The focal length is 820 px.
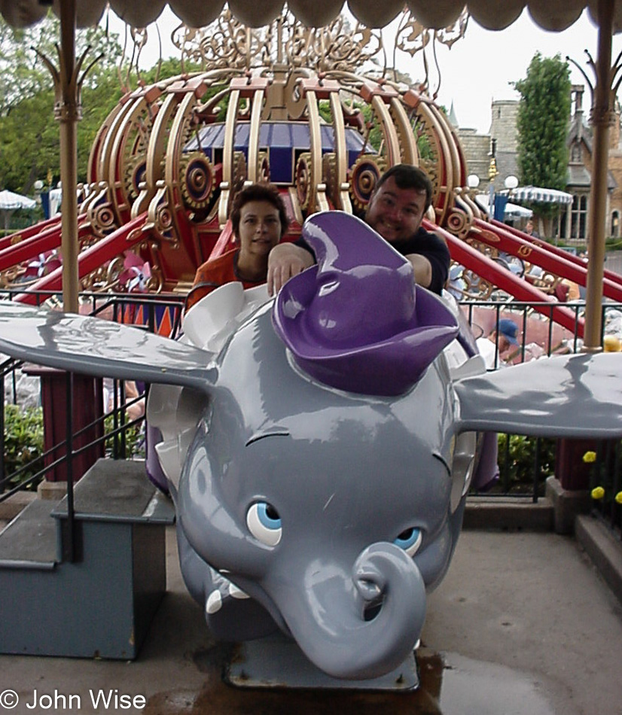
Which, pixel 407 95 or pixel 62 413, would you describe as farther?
pixel 407 95

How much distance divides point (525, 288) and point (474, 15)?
4995 mm

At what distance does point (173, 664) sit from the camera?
2975mm

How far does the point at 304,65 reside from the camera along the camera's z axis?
33.4 feet

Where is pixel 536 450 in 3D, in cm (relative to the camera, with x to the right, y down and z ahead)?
(125, 52, 454)

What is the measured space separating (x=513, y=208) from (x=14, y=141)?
20.5m

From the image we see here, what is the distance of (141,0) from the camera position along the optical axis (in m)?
3.66

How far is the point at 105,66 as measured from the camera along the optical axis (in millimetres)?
34906

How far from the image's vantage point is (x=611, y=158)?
5097cm

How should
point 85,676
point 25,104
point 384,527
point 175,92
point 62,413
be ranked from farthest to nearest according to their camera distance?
point 25,104
point 175,92
point 62,413
point 85,676
point 384,527

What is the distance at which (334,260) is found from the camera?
198 centimetres

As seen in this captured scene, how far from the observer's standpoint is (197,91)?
912 cm

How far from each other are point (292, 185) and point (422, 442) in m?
7.99

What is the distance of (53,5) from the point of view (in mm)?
3383

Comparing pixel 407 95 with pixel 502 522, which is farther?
pixel 407 95

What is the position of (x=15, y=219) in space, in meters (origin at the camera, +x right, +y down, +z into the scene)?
(-17.79, -8.32, 49.25)

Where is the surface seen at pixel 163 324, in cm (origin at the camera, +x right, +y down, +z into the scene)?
(-129, -29, 715)

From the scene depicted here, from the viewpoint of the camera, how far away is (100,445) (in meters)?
4.47

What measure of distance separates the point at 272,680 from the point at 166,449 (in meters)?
0.98

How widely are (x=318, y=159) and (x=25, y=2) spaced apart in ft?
16.9

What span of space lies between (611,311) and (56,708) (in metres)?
10.6

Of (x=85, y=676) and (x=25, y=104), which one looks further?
(x=25, y=104)

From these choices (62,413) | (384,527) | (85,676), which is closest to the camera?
(384,527)
